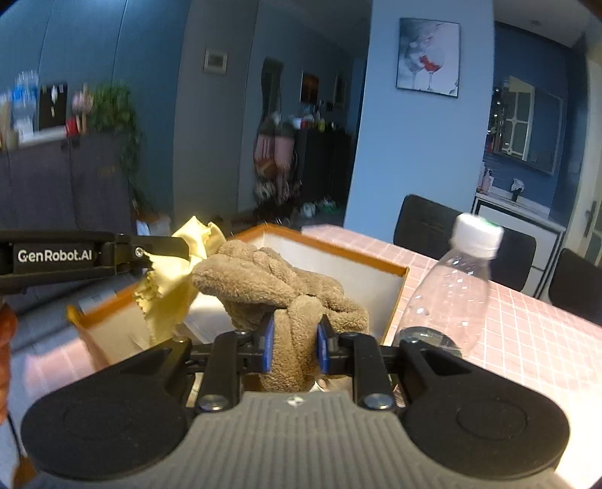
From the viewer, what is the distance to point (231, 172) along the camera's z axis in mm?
2556

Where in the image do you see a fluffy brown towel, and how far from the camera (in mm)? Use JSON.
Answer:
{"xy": [271, 278], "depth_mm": 140}

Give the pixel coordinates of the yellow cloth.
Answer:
(167, 290)

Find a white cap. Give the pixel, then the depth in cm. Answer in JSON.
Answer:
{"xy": [478, 236], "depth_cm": 14.9}

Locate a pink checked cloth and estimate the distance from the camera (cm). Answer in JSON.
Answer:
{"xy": [527, 331], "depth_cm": 40.5}

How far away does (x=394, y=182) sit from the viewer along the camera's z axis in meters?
1.89

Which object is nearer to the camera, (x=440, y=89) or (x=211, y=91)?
(x=440, y=89)

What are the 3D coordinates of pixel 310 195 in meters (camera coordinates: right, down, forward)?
(0.134, -0.685, 3.248)

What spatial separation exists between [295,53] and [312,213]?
75.92 inches

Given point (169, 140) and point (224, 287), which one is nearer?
point (224, 287)

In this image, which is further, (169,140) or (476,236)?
(169,140)

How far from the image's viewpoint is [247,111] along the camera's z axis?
2412 millimetres

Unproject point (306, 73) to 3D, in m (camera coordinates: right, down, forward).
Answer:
(0.098, -2.169, 2.881)

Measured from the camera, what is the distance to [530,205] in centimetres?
177.0

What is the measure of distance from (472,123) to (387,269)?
172.5cm

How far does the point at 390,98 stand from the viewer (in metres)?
1.68

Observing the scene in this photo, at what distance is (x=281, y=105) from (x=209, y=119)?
101.5 centimetres

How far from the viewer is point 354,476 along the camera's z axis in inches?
1.49

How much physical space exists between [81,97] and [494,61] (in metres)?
2.58

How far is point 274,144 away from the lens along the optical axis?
111.47 inches

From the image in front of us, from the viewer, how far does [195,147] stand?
2.10 metres
